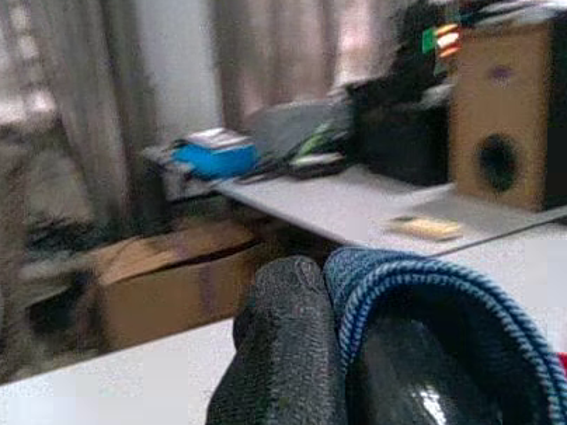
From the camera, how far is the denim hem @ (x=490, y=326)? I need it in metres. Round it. 0.07
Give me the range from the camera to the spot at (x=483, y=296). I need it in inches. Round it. 3
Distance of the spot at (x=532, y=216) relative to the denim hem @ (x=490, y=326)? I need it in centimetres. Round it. 104
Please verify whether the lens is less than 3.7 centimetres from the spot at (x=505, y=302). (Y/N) N.
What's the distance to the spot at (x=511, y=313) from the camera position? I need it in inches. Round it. 3
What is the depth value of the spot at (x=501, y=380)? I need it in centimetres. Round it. 7
